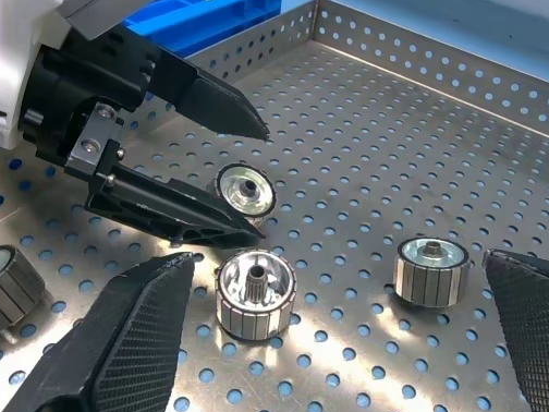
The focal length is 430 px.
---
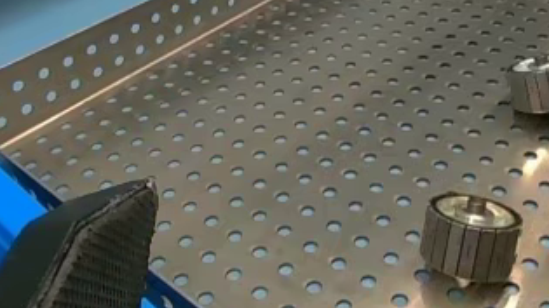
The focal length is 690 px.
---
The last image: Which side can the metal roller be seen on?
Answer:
right
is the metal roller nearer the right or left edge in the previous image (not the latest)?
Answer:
right
